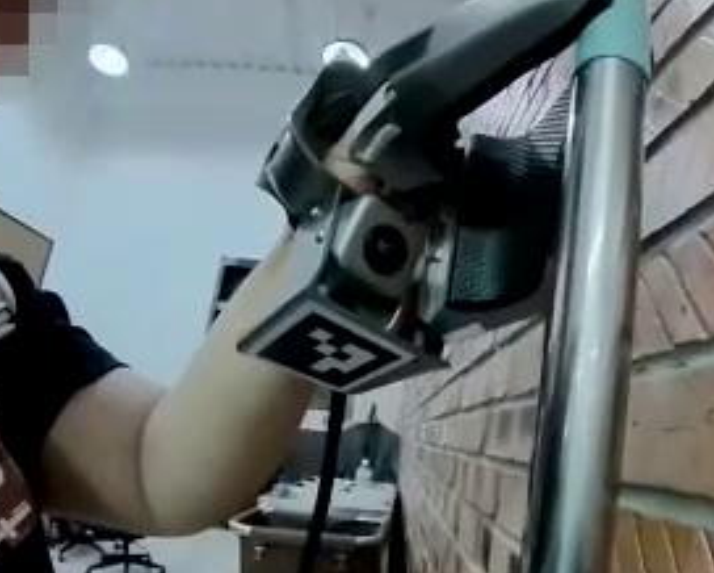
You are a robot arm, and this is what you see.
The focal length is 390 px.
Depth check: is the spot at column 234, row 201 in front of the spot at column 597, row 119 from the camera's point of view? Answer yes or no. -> no
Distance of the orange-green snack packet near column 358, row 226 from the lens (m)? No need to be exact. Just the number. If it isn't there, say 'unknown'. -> unknown
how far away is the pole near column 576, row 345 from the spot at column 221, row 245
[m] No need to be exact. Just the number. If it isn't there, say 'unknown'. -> 5.23
